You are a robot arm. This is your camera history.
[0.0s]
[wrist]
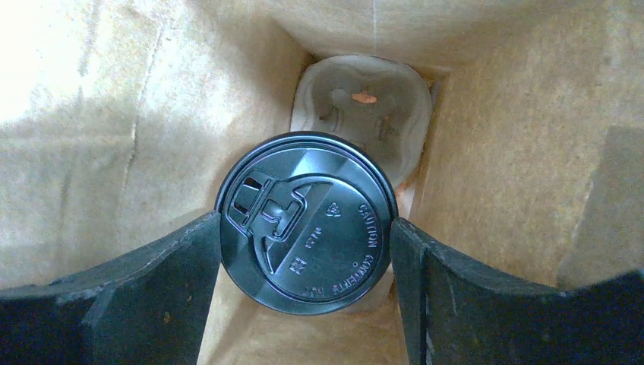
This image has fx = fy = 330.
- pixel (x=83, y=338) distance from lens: 62 mm
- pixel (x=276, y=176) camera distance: 136 mm
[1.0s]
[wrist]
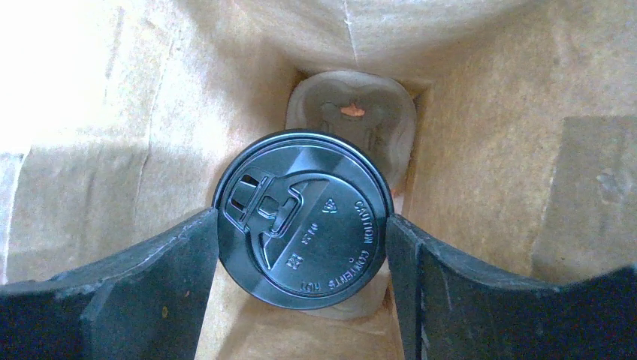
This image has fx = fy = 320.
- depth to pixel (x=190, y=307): 112 mm
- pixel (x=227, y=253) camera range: 141 mm
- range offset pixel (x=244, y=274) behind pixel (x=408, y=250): 34 mm
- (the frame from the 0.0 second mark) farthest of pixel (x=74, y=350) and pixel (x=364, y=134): Pixel (x=364, y=134)
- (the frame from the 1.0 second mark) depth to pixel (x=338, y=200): 136 mm
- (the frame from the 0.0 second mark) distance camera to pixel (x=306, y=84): 262 mm
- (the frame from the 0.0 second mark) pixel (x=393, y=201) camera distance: 137 mm
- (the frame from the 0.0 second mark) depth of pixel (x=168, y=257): 94 mm
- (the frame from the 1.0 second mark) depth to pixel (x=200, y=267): 121 mm
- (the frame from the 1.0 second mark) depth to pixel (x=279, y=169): 136 mm
